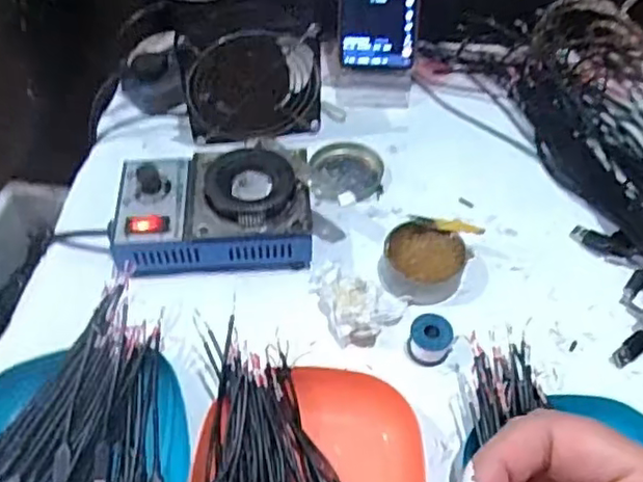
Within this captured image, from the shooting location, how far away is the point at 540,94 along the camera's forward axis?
651 millimetres

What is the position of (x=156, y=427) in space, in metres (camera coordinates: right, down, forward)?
(-0.106, 0.120, 0.433)

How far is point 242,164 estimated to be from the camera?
1.712ft

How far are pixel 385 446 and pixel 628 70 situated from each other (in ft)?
1.525

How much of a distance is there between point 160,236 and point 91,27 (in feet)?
1.093

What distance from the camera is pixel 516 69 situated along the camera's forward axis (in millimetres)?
672

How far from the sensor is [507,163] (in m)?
0.603

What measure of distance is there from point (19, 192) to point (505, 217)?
0.719 metres

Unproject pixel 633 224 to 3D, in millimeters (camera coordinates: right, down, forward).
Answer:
(260, -13, 548)

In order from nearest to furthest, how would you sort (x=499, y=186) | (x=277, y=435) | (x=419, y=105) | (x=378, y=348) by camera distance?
(x=277, y=435)
(x=378, y=348)
(x=499, y=186)
(x=419, y=105)

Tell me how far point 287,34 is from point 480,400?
348 mm

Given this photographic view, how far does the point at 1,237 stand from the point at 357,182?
1.956 ft

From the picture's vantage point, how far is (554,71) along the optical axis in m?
0.660

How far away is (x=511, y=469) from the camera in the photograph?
0.700 feet

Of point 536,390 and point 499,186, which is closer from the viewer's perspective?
point 536,390

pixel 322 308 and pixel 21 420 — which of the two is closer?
pixel 21 420

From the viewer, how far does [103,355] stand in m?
0.443

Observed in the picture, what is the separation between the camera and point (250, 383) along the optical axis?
1.411ft

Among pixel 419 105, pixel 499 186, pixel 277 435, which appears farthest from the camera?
pixel 419 105

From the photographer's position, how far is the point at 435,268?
51.0cm

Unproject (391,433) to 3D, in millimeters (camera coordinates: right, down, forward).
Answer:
(45, 124, 428)

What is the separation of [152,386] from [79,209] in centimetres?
20.8
